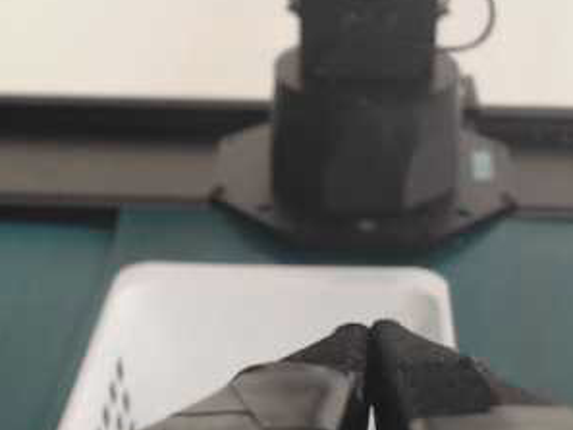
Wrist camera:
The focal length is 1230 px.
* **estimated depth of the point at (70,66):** 165.9 centimeters
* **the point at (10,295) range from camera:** 74.0 centimeters
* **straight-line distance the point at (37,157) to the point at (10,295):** 20.0 centimeters
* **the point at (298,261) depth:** 76.6 centimeters
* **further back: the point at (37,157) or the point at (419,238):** the point at (37,157)
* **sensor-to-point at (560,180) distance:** 91.1 centimeters
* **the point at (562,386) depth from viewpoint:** 64.8 centimeters
